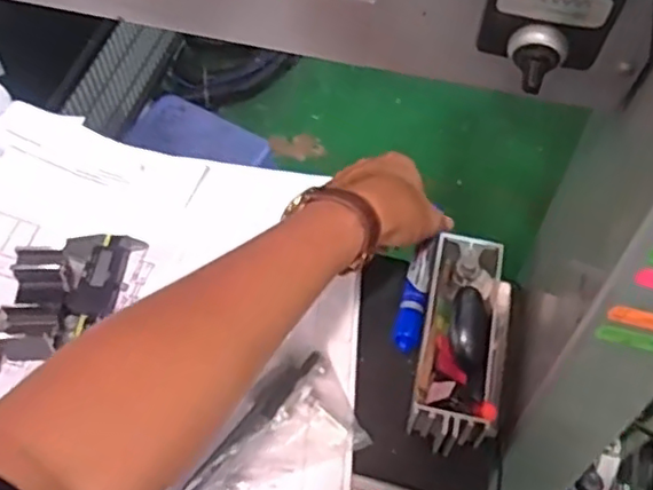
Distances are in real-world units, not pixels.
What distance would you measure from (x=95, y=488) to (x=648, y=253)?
264 mm

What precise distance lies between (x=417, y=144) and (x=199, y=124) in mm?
833

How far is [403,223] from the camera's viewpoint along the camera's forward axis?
0.494 m

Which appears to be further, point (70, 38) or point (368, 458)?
point (70, 38)

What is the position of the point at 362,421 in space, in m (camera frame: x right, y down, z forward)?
(0.026, 0.128, 0.526)

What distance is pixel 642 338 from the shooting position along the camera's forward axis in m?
0.375

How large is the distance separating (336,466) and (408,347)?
103 mm

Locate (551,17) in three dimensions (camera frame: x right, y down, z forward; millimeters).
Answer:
(107, -108, 332)

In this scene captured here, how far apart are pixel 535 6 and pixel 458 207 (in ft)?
5.573

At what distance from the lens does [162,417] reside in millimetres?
339

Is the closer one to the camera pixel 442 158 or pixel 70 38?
pixel 70 38

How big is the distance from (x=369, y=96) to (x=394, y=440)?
5.563 feet

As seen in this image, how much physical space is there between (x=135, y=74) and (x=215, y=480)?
1.566m

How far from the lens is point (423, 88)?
2.047m

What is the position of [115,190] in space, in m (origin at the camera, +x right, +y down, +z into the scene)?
(-0.181, -0.047, 0.610)

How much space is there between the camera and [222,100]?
6.997 ft

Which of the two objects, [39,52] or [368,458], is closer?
[368,458]

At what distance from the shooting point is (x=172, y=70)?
6.874ft

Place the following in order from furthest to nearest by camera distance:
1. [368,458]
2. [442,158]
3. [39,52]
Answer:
[442,158]
[39,52]
[368,458]

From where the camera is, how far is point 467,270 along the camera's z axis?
1.834 ft

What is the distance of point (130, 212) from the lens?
1.970 ft

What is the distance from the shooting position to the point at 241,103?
7.032ft

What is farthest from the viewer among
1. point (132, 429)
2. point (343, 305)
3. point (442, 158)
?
point (442, 158)
